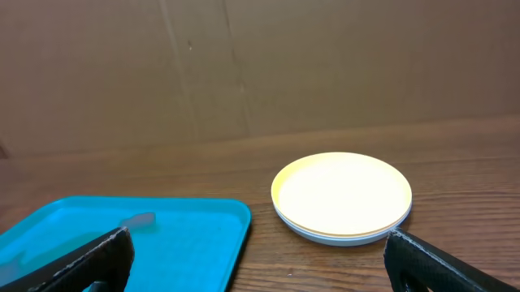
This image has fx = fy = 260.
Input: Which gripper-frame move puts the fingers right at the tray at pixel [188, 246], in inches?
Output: 3.7 in left, 7.8 in down, 7.5 in forward
